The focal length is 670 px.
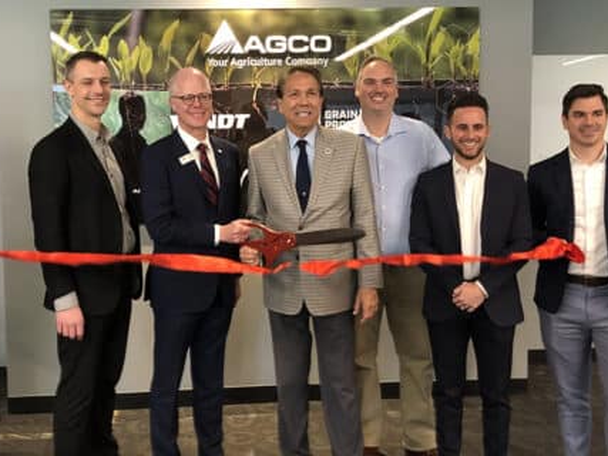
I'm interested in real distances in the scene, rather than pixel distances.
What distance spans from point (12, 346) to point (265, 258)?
2.23m

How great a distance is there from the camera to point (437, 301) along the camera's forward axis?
279 cm

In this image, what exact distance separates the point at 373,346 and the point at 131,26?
2.33 metres

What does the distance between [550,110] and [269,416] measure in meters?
2.97

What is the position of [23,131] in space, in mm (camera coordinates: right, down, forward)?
(-1668, -573, 3887)

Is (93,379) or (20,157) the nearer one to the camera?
(93,379)

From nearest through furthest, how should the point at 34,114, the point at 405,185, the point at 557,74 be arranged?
the point at 405,185
the point at 34,114
the point at 557,74

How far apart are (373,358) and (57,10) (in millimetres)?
2672

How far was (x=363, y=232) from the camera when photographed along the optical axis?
2.49 metres

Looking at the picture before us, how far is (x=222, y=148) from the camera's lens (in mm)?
2789

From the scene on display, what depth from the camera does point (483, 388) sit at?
2.83 m

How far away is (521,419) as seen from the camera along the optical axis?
403 centimetres

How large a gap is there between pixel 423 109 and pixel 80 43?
6.98 feet

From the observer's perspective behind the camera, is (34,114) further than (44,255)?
Yes

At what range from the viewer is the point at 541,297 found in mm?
2822

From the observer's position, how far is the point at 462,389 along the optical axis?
2836 millimetres

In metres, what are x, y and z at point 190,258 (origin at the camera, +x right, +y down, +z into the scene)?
(-0.45, 0.12, 2.60)

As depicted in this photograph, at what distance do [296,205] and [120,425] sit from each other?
6.60 feet

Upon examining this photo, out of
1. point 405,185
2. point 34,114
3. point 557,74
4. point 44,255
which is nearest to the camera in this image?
point 44,255

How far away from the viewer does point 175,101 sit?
265cm

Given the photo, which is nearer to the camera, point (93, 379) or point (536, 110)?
point (93, 379)

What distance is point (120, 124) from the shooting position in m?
3.97

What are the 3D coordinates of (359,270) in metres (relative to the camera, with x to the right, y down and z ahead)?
(0.22, 0.17, 2.76)
